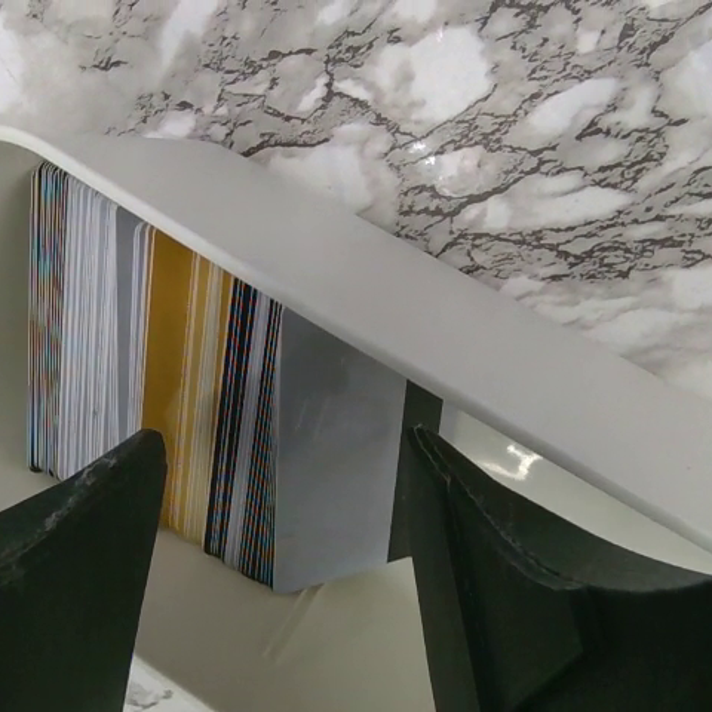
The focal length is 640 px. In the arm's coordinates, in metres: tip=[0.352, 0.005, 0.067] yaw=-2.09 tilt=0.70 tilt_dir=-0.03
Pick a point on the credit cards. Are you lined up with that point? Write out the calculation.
Credit cards: at (172, 401)
Spot straight below the gripper: (303, 430)
Gap right in the image ≈ -0.032 m
Gap up in the image ≈ 0.006 m
Image right, in the arm's axes = (cos(yaw), sin(yaw)) = (cos(-2.09), sin(-2.09)) = (-0.496, -0.868)
Image up, in the arm's axes = (-sin(yaw), cos(yaw)) = (0.868, -0.496)
Move = gap right × image right + gap up × image up = -0.032 × (-0.496, -0.868) + 0.006 × (0.868, -0.496) = (0.021, 0.025) m
New position = tip + move = (0.352, 0.005) + (0.021, 0.025) = (0.373, 0.030) m
Distance to move = √(0.021² + 0.025²) = 0.033 m
Lined up (within 0.02 m)? 0.033 ≥ 0.02, so no
